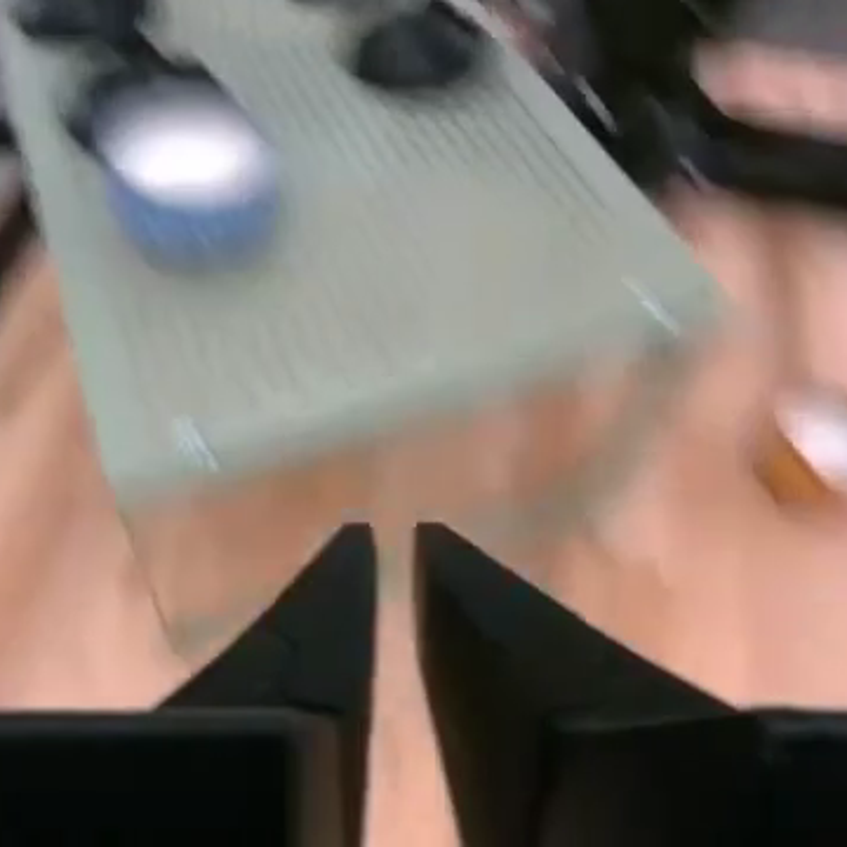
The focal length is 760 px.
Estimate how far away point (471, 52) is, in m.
0.331
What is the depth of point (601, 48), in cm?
45.9
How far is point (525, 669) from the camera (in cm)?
6.5
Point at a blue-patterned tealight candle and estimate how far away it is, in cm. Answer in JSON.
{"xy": [184, 149], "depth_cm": 27.0}
